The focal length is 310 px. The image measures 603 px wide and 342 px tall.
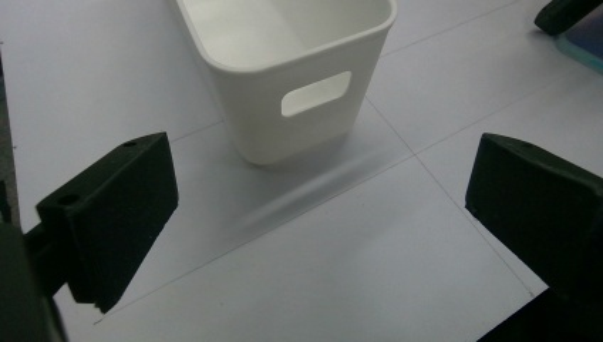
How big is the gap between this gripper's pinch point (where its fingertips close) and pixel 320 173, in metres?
0.10

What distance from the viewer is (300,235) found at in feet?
0.62

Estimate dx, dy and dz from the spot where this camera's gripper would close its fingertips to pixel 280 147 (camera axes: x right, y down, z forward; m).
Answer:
(-0.018, -0.010, 0.088)

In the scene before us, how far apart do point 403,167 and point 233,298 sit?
138 mm

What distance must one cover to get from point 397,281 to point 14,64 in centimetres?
33.8

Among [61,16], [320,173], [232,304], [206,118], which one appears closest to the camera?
[232,304]

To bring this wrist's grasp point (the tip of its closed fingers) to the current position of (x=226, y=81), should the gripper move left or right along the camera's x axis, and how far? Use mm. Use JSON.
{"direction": "left", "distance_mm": 37}

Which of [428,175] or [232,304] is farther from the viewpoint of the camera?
[428,175]

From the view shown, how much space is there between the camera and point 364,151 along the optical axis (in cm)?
22.1

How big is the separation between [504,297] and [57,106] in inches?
13.05

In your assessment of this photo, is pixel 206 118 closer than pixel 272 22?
Yes

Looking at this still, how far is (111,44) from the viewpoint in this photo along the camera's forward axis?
269 millimetres

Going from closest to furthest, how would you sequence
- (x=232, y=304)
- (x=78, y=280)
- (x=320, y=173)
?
(x=78, y=280) → (x=232, y=304) → (x=320, y=173)

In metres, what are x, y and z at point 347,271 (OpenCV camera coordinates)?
(0.027, 0.058, 0.180)

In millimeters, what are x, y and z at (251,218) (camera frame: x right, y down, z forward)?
(-32, 30, 195)

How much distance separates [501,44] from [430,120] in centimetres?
11.7

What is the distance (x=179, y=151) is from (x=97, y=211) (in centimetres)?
16.4

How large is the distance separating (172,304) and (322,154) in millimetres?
130

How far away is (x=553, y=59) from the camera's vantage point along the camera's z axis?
0.27 m

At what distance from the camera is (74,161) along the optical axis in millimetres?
211

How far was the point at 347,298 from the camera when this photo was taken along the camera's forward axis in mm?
173

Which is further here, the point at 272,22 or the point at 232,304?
the point at 272,22

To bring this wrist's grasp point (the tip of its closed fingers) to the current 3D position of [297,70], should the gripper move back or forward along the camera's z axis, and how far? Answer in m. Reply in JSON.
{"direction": "forward", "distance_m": 0.031}

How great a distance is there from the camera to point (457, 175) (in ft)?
0.69

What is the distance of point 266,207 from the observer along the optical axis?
198 mm

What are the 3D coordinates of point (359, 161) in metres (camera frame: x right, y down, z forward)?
(0.040, -0.007, 0.216)

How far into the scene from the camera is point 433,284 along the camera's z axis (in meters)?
0.18
